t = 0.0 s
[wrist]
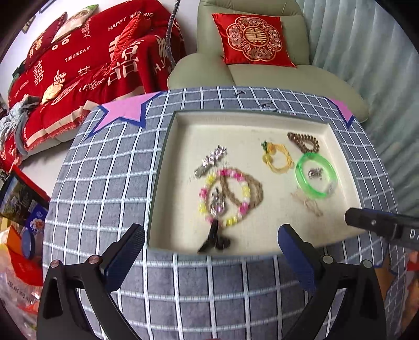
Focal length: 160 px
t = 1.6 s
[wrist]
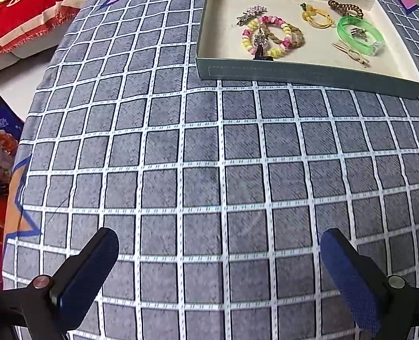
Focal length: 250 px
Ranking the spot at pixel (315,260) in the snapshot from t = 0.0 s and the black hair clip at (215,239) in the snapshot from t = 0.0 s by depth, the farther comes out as the black hair clip at (215,239) in the snapshot from t = 0.0 s.
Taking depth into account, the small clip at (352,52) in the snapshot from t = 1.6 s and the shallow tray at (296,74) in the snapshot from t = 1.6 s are 4.6 inches apart.
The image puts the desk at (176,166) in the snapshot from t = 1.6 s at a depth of 9.1 inches.
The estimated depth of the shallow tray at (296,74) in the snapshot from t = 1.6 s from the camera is 9.4 inches.
